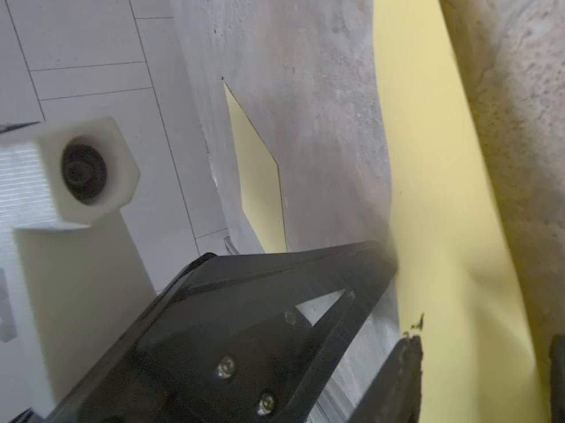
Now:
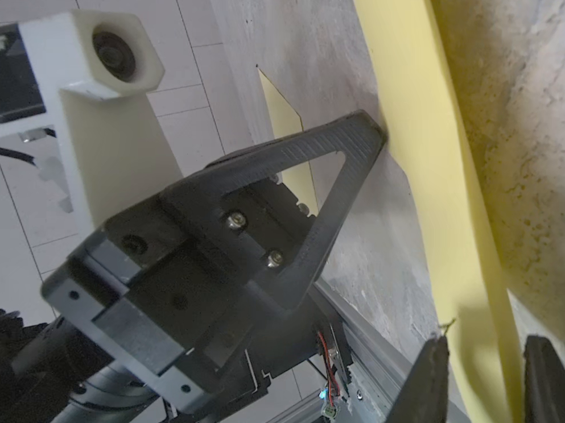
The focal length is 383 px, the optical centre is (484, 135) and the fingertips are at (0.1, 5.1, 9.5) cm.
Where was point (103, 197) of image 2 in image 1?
[62, 345]
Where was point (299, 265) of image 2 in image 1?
[293, 405]
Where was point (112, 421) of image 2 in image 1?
out of view
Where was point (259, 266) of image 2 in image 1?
[249, 414]
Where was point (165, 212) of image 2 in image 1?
[144, 368]
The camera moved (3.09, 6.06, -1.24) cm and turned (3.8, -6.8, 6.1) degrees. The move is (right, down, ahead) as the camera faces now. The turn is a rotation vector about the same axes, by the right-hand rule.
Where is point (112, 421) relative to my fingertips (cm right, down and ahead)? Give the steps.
Match in image 1: out of view, so can't triangulate
Depth ≈ 17.1 cm
Right of the camera ≈ -16.7 cm
Down from the camera ≈ 11.9 cm
From the fingertips = (right, down, depth) − fingertips = (-16.7, 11.9, 17.1) − (0.1, 5.1, 9.5) = (-16.8, 6.8, 7.6) cm
Between the fingers? no
